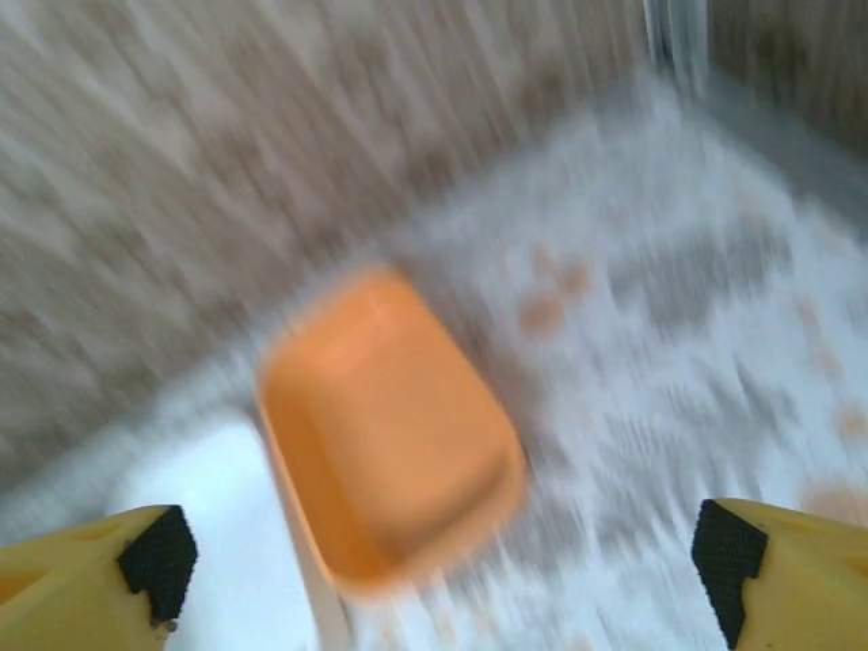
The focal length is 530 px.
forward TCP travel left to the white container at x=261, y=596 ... 22.7cm
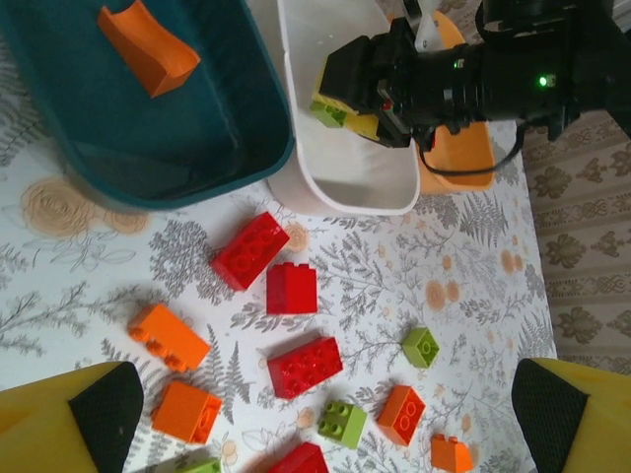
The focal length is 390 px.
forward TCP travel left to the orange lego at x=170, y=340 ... 12.4cm
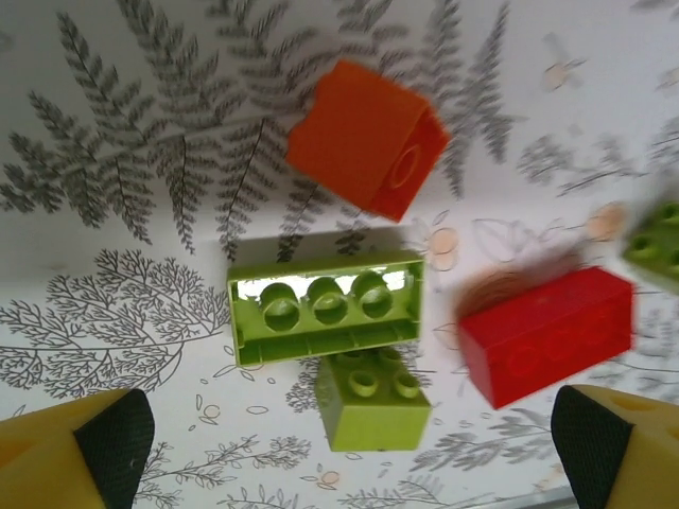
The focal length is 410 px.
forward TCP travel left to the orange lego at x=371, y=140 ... 3.7cm
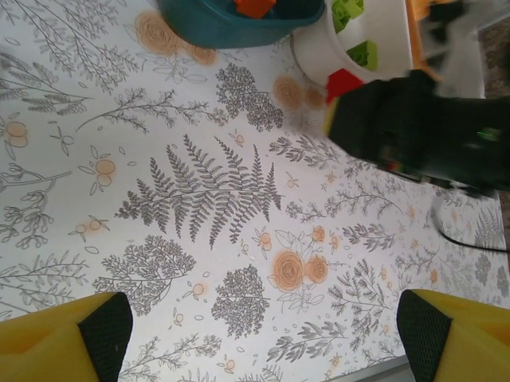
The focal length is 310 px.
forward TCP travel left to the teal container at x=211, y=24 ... 21.0cm
